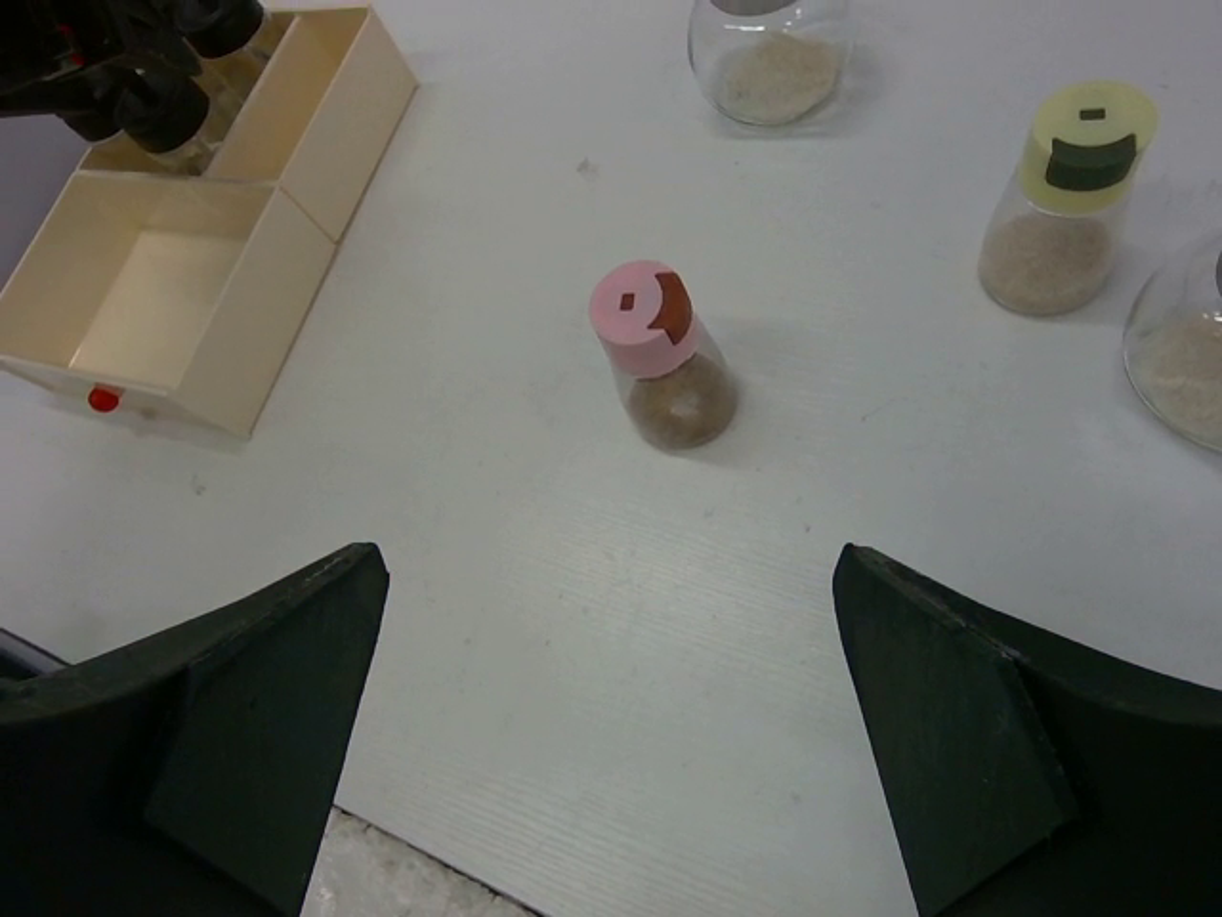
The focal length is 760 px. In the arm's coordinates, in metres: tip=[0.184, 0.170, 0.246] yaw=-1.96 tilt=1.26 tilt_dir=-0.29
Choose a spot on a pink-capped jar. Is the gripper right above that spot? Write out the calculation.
Pink-capped jar: at (659, 354)
Where the gripper would land: (758, 682)
Gap right in the picture ≈ -0.024 m
Gap up in the picture ≈ 0.139 m
Picture right, in the arm's axes = (cos(yaw), sin(yaw)) = (cos(-1.96), sin(-1.96)) = (-0.379, -0.925)
Picture up, in the arm's axes = (-sin(yaw), cos(yaw)) = (0.925, -0.379)
Move = gap right · picture right + gap up · picture up = -0.024 · (-0.379, -0.925) + 0.139 · (0.925, -0.379) = (0.138, -0.030) m
New position = tip + move = (0.184, 0.170) + (0.138, -0.030) = (0.322, 0.140) m
Distance to move = √(0.138² + (-0.030)²) = 0.141 m
Lined up (within 0.02 m)? 0.141 ≥ 0.02, so no
